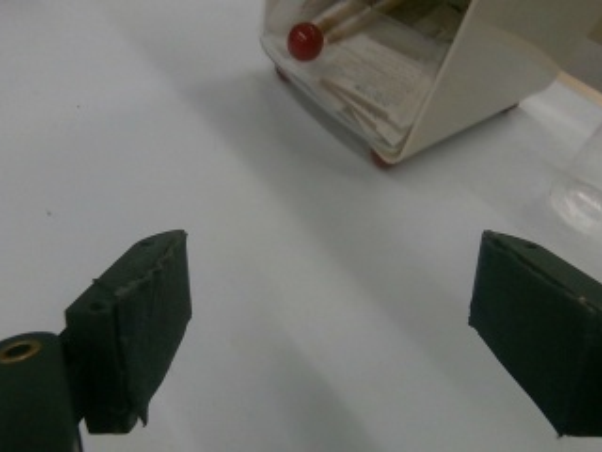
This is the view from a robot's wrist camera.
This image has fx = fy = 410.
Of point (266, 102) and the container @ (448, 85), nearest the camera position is the container @ (448, 85).
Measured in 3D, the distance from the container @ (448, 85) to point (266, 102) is 114 millimetres.
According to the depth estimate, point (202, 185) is 203 millimetres from the camera.
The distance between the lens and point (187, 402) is 143 millimetres.
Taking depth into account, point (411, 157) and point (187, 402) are 178 millimetres apart.
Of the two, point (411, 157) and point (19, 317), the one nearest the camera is point (19, 317).
